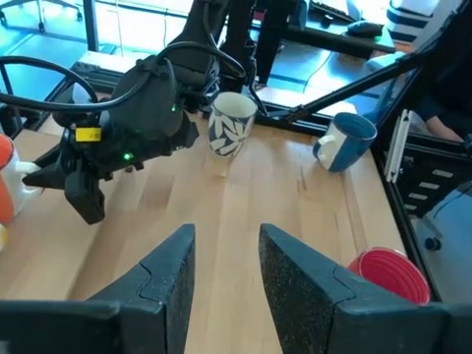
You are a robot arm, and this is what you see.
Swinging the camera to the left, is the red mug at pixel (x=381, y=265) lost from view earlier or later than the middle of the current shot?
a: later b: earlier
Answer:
b: earlier
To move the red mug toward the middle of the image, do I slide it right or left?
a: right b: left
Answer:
b: left
